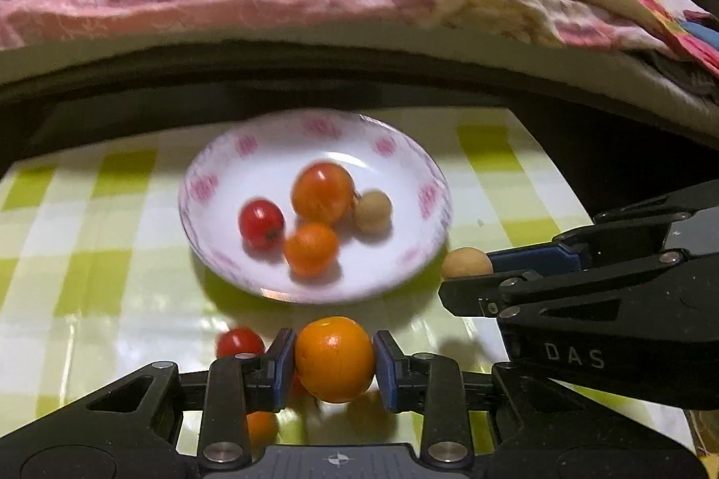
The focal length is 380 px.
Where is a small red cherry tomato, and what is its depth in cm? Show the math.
Position in the image: (241, 340)
Edges: (216, 343), (262, 339)
Apparent size = √((262 − 216)² + (343 − 339)²) = 46 px
Actual size ≈ 2.5 cm
Depth = focal length × actual size / apparent size = 380 × 2.5 / 46 = 20.7 cm
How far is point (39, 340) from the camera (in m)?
0.192
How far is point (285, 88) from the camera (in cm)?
31.4
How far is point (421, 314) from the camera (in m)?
0.235
